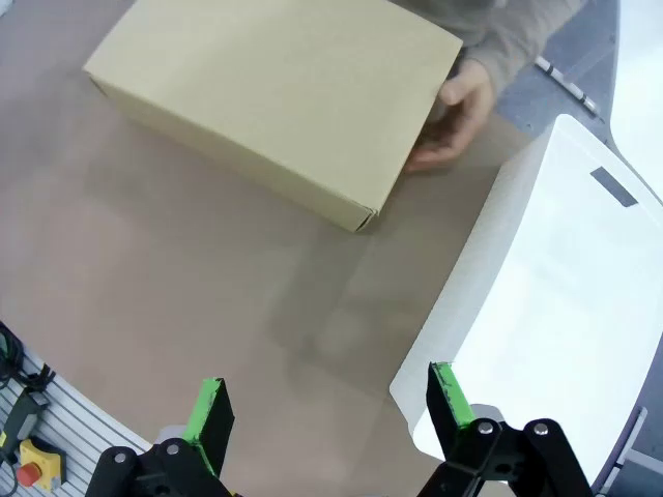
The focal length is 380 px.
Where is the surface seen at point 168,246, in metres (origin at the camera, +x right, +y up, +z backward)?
(-0.189, 0.011, -0.406)

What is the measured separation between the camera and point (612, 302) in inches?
16.34

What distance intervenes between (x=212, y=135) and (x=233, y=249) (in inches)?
5.60

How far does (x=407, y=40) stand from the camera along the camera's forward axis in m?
0.317

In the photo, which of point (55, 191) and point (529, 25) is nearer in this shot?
point (529, 25)

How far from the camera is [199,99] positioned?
0.299 meters

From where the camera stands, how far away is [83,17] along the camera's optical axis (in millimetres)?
416

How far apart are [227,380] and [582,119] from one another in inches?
75.29

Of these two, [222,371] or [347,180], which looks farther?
[222,371]

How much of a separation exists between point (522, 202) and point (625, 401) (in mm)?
265

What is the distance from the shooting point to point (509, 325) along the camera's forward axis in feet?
1.395

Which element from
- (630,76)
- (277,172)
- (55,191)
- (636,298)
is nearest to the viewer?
(277,172)

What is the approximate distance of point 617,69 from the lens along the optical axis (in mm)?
495

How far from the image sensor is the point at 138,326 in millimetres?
396

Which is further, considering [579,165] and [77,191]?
[77,191]

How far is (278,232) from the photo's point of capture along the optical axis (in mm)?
417

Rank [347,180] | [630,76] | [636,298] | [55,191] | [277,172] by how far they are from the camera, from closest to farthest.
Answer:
[347,180], [277,172], [636,298], [55,191], [630,76]

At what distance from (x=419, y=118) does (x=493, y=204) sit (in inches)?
5.94

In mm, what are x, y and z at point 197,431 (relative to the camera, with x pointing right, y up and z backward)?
(-40, -52, -98)

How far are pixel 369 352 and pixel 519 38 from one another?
403mm

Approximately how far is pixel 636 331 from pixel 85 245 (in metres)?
0.688

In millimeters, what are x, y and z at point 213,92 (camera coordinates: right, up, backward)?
(-105, 145, -300)

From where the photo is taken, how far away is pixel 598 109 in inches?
58.43
